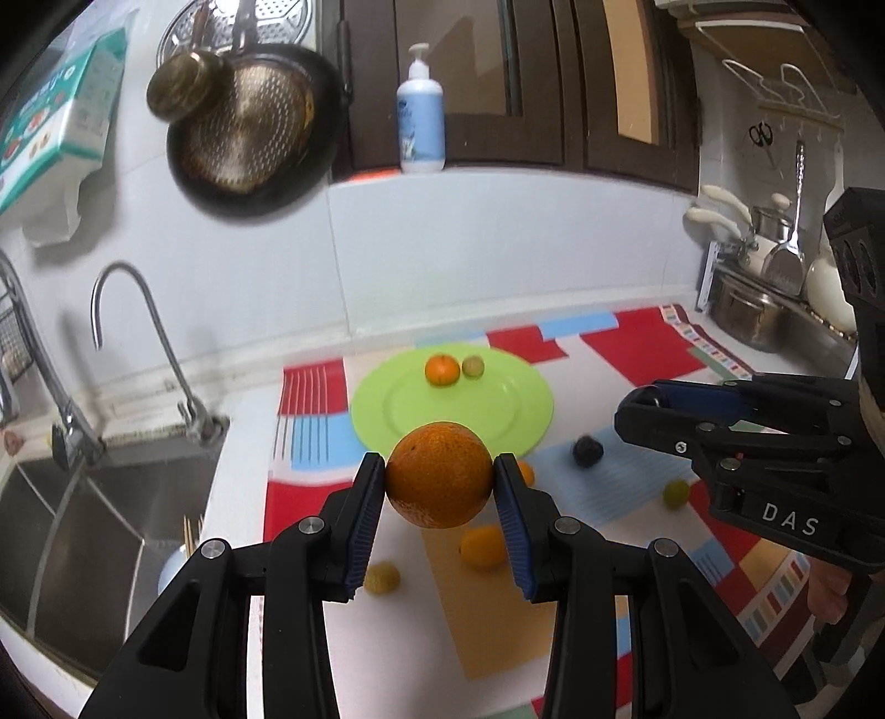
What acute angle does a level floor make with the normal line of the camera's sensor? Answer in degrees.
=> 32
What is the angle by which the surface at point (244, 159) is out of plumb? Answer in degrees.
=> 4
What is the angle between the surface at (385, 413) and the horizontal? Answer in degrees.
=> 22
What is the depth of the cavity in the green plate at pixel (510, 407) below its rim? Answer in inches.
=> 0.6
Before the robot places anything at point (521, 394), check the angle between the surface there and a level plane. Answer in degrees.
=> 17
